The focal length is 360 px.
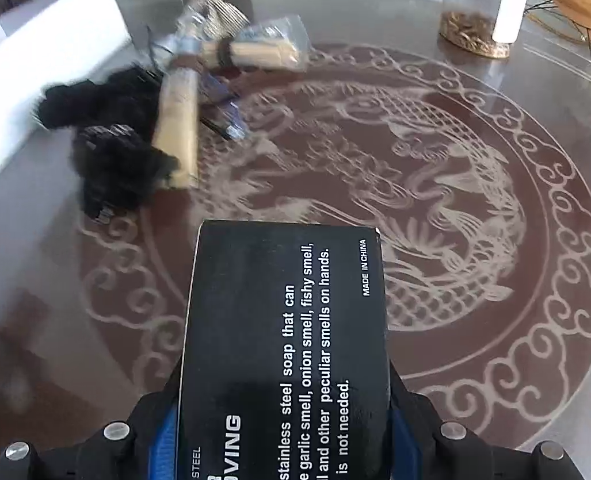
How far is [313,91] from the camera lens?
252 mm

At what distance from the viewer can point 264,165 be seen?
0.214 metres

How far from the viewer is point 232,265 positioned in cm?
11.1

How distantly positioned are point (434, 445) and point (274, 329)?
0.055 meters

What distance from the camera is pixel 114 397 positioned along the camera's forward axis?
0.146 m

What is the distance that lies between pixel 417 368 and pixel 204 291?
101mm

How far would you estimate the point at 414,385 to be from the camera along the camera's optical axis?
14.1 centimetres

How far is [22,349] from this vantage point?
161 mm

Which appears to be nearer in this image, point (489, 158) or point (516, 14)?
point (489, 158)

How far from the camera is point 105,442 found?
64 mm

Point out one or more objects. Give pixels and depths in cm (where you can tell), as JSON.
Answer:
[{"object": "clear jar", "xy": [486, 3]}, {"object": "beige roll", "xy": [178, 124], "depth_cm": 20.6}, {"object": "patterned table", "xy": [535, 222], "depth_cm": 18.1}]

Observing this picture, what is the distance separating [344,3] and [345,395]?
1.389 feet

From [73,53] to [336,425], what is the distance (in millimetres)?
406

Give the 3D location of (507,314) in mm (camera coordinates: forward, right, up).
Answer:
(154, 108, -36)

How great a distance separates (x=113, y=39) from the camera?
1.076 ft

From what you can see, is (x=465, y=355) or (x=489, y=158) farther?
(x=489, y=158)

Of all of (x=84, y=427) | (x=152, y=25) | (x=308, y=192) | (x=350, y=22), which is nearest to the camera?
(x=84, y=427)

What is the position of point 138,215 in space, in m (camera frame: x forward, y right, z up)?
(0.203, -0.096, 0.016)
